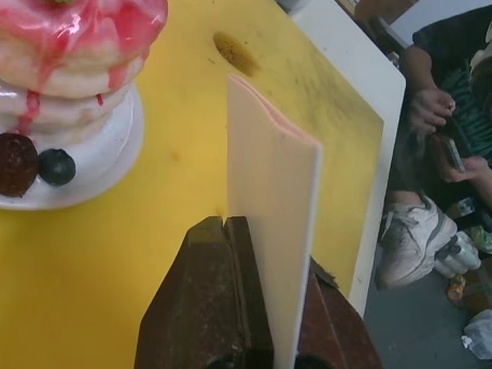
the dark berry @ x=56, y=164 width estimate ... 1.1cm
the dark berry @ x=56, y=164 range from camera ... 13.6cm
